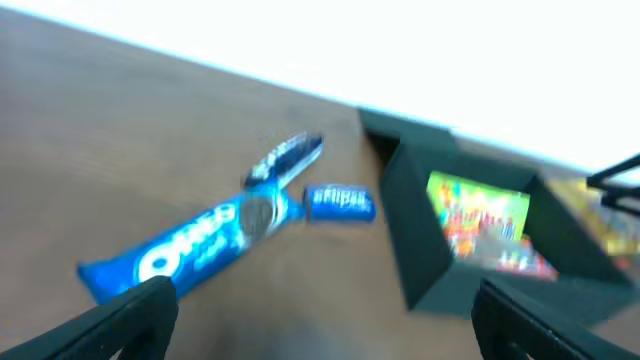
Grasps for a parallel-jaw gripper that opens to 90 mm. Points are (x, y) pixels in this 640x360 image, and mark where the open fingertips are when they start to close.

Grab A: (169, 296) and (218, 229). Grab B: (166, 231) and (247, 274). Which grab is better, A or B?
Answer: B

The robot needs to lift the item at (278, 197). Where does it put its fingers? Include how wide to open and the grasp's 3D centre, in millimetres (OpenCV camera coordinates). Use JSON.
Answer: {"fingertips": [[201, 211], [225, 295]], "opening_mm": 90, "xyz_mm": [-95, 59, 277]}

